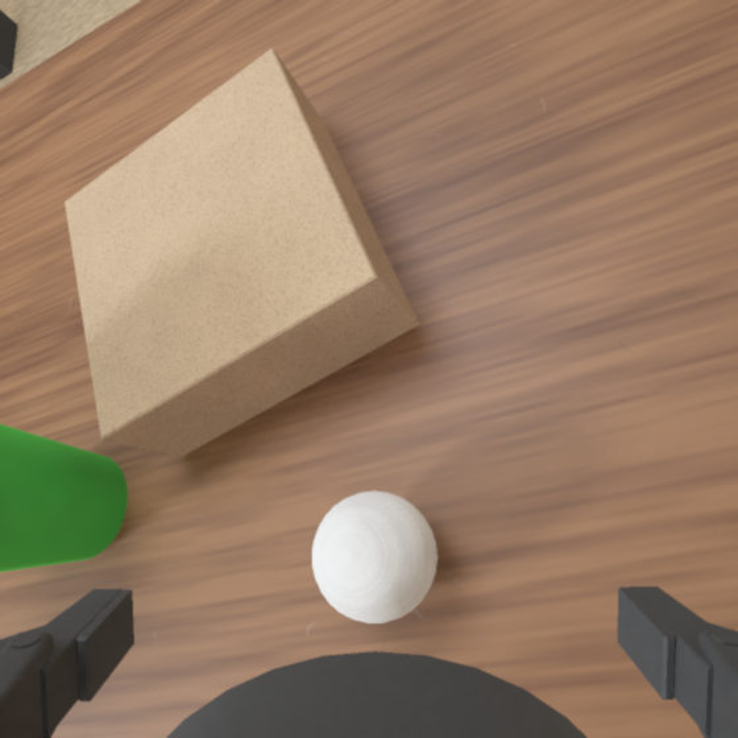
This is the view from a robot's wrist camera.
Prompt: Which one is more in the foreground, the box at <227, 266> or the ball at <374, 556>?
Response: the ball

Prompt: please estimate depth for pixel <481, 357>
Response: 21.8 cm

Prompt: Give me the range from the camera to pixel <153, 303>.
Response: 23.0 cm

